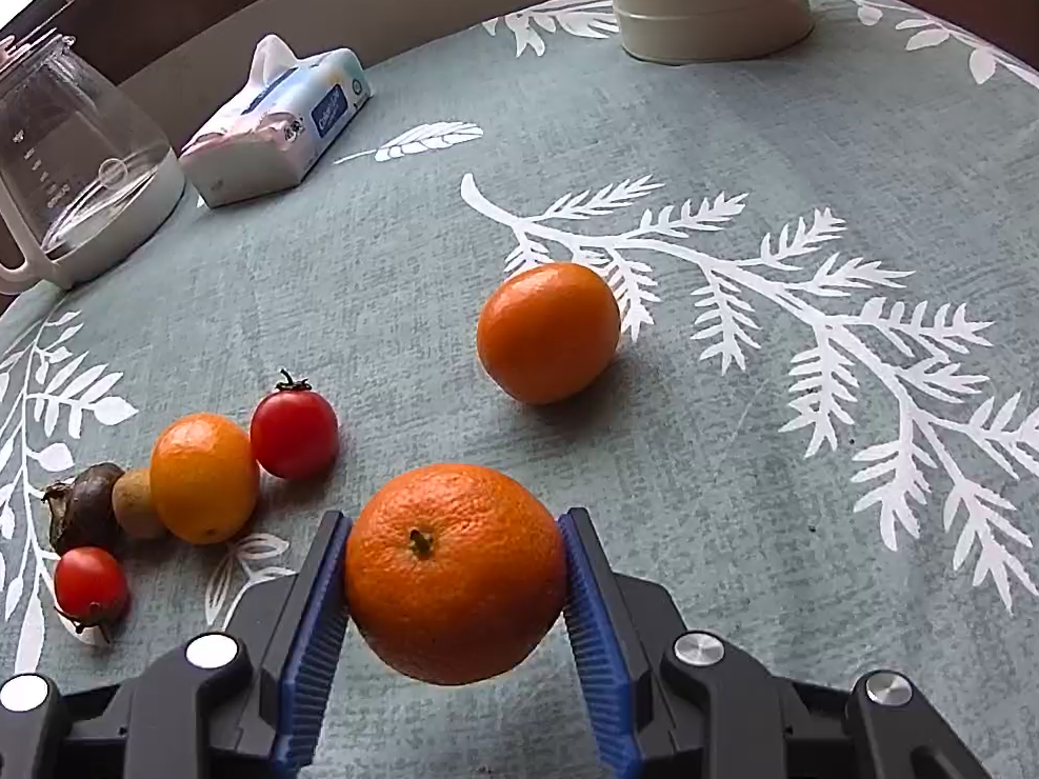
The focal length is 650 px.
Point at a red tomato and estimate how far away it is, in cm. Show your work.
Location: (294, 424)
Edge pixels: (258, 406), (334, 459)
Size in the image = sqrt((334 - 258)**2 + (459 - 406)**2) = 93 px
Real size ~ 3.0 cm
Depth = focal length * real size / size in the image = 650 * 3.0 / 93 = 21.0 cm
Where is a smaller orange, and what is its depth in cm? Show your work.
Location: (552, 320)
Edge pixels: (483, 365), (614, 299)
Size in the image = sqrt((614 - 483)**2 + (365 - 299)**2) = 147 px
Real size ~ 4.1 cm
Depth = focal length * real size / size in the image = 650 * 4.1 / 147 = 18.1 cm
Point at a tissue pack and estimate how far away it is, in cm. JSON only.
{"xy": [259, 144], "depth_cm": 38.1}
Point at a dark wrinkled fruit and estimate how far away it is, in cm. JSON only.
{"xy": [83, 520], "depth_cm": 20.2}
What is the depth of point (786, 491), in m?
0.137
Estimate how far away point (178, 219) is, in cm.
46.1
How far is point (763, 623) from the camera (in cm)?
11.8
